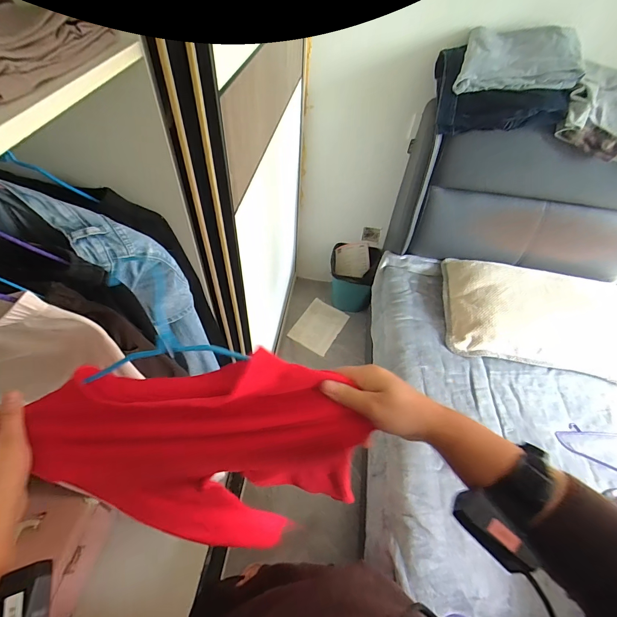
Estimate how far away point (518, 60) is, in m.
0.881
